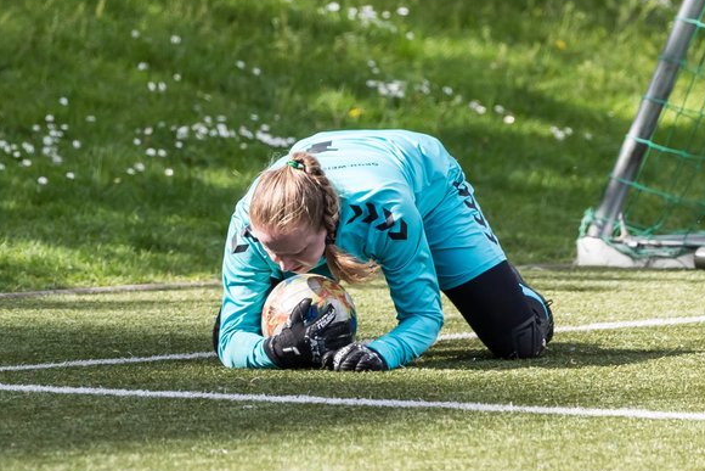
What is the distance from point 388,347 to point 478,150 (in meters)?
12.1

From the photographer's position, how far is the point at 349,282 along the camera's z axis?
1074 cm

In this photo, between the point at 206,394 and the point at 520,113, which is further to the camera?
the point at 520,113

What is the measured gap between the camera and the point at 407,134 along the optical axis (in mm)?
11897

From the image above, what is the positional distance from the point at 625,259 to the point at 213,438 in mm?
9005

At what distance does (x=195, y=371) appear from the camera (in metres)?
11.3

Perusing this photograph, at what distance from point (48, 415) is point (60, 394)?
28.0 inches

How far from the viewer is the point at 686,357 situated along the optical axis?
11.5 meters

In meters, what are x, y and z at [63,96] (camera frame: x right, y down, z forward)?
(-1.66, -0.80, 22.05)

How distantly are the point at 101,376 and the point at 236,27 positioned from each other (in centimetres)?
1367

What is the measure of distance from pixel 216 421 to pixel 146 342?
11.2 ft

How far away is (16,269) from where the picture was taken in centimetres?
1764

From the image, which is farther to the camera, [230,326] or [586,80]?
[586,80]

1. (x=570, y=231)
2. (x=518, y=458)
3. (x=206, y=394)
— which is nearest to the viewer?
(x=518, y=458)

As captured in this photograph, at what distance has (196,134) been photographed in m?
21.9

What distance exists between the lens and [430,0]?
87.5 ft

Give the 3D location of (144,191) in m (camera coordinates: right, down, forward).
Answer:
(-1.11, -0.23, 20.29)

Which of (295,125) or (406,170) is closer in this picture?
(406,170)

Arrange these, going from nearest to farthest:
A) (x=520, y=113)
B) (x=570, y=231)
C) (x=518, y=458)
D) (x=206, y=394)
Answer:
(x=518, y=458) → (x=206, y=394) → (x=570, y=231) → (x=520, y=113)

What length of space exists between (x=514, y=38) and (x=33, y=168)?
22.7ft

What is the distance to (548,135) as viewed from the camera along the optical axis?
78.5ft

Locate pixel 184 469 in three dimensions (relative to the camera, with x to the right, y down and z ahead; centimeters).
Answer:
(-36, 50, 816)

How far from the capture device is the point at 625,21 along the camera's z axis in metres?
27.5
